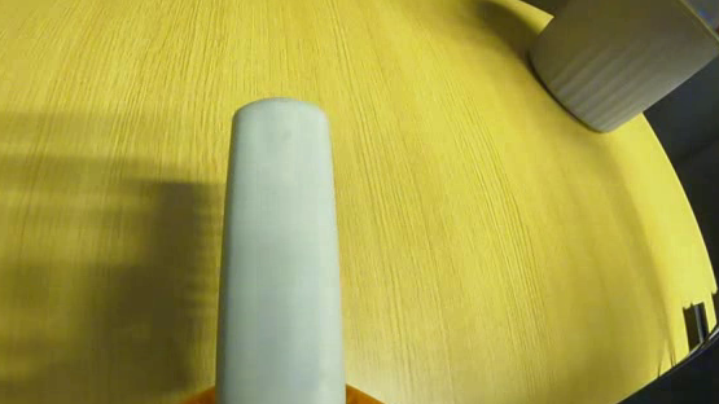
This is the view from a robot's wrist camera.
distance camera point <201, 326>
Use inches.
8.2 inches
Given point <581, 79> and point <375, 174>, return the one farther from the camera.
point <581, 79>
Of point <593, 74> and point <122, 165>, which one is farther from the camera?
point <593, 74>
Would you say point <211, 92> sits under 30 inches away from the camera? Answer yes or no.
yes
